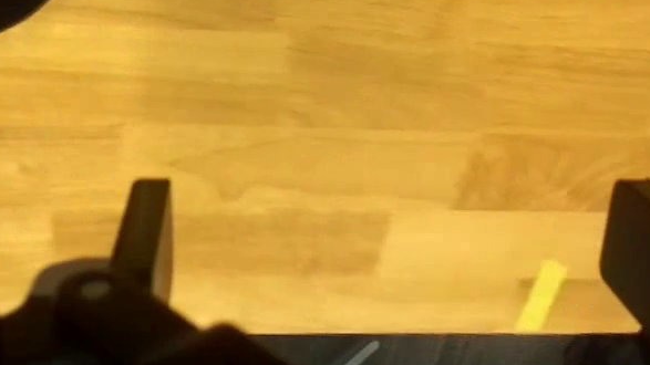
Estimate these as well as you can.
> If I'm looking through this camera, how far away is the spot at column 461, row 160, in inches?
I'd estimate 24.8 in.
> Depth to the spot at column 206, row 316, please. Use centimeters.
Approximately 69.1 cm.
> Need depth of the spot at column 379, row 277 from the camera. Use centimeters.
69.3 cm.
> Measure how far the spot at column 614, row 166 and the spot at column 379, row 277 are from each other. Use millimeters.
Close to 203 mm.
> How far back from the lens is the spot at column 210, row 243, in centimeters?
It's 64.4 cm away.
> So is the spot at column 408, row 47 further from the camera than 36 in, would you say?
no
